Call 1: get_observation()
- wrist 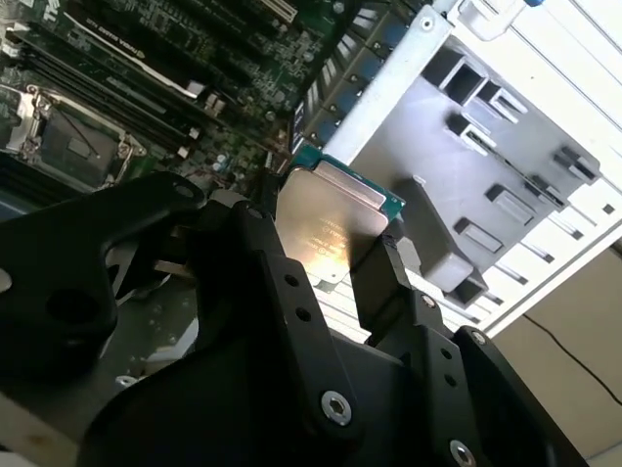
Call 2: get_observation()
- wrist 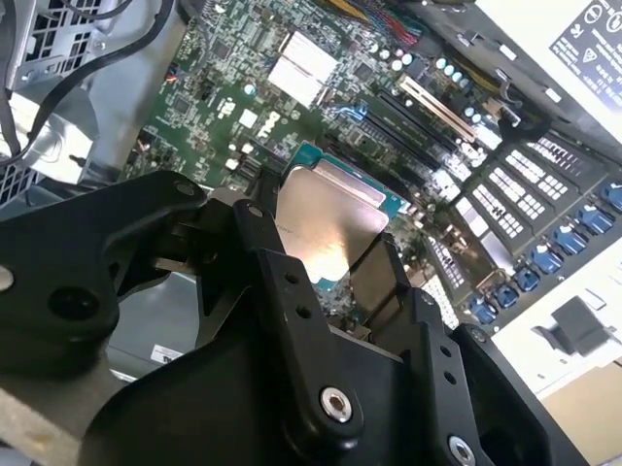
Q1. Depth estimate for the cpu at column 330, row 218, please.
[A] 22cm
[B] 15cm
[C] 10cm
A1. [B]

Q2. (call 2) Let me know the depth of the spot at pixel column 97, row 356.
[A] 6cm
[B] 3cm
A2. [A]

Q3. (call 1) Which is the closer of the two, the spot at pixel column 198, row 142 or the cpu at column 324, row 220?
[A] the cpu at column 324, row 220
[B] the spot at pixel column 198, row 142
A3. [A]

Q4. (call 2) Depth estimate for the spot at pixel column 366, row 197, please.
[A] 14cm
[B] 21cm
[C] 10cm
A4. [A]

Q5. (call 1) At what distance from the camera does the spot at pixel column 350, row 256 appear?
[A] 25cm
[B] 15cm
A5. [B]

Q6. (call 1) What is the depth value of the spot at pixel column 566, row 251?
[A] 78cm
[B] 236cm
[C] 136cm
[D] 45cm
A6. [D]

